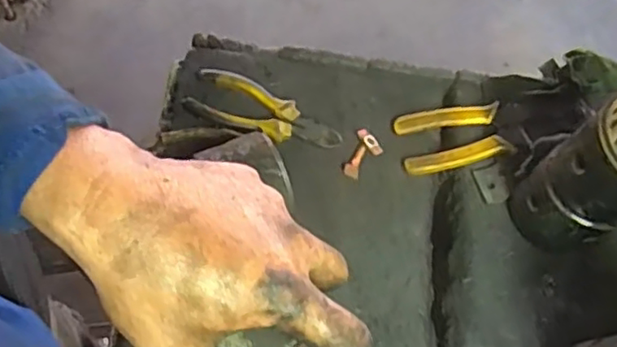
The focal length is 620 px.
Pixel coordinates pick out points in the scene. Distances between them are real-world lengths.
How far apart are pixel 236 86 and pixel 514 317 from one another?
0.334m

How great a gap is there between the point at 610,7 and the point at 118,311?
1782mm

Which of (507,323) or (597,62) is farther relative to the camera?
(597,62)

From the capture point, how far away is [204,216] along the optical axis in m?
0.275

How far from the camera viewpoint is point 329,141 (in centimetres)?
62.7

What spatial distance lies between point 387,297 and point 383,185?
0.106 m

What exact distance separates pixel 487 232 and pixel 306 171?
179mm

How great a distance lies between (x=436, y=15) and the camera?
70.46 inches

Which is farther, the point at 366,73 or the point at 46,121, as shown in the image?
the point at 366,73

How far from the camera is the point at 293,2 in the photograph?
1.700m

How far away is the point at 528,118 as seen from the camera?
634 millimetres

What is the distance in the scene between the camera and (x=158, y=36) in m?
1.627

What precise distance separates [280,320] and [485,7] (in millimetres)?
1682

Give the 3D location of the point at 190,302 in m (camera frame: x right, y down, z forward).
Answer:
(-0.051, 0.054, 0.269)

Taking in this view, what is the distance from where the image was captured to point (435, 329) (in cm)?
59.2

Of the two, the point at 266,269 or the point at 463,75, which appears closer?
the point at 266,269

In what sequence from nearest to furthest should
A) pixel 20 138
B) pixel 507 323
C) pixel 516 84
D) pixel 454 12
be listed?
pixel 20 138, pixel 507 323, pixel 516 84, pixel 454 12

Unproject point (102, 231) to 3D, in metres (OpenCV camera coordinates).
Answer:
(-0.087, 0.024, 0.259)

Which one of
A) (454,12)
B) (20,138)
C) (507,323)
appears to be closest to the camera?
(20,138)

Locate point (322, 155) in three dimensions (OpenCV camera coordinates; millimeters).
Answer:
(12, -19, 626)

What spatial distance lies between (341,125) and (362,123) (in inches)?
0.88

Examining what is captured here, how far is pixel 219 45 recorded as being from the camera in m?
0.651

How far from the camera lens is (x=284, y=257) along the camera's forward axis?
0.929ft
